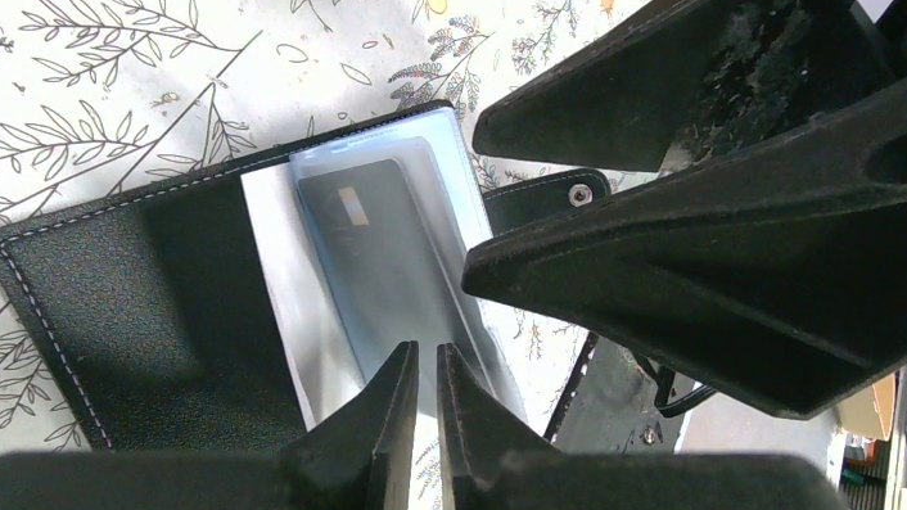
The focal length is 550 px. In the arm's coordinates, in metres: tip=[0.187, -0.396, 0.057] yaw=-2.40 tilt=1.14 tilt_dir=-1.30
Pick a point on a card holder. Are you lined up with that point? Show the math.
Card holder: pixel (127, 271)
Spot straight below the gripper: (330, 344)
Error right in the image ≈ -0.062 m
Error up in the image ≈ 0.020 m
Image right, in the arm's axes = (cos(yaw), sin(yaw)) = (cos(-2.40), sin(-2.40)) = (-0.737, -0.675)
Image up, in the arm's axes = (-sin(yaw), cos(yaw)) = (0.675, -0.737)
Move = error right × image right + error up × image up = -0.062 × (-0.737, -0.675) + 0.020 × (0.675, -0.737) = (0.059, 0.027) m
Goal = tip + move = (0.187, -0.396) + (0.059, 0.027) = (0.246, -0.369) m
Distance to move = √(0.059² + 0.027²) = 0.065 m
Lined up (within 0.02 m)? 0.065 ≥ 0.02, so no
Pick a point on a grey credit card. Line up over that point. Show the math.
Grey credit card: pixel (374, 246)
Spot straight below the gripper: (330, 344)
Error right in the image ≈ -0.004 m
Error up in the image ≈ 0.030 m
Image right, in the arm's axes = (cos(yaw), sin(yaw)) = (cos(-2.40), sin(-2.40)) = (-0.737, -0.675)
Image up, in the arm's axes = (-sin(yaw), cos(yaw)) = (0.675, -0.737)
Move = error right × image right + error up × image up = -0.004 × (-0.737, -0.675) + 0.030 × (0.675, -0.737) = (0.023, -0.019) m
Goal = tip + move = (0.187, -0.396) + (0.023, -0.019) = (0.210, -0.415) m
Distance to move = √(0.023² + (-0.019)²) = 0.030 m
Lined up before the move (within 0.02 m)? 0.030 ≥ 0.02, so no
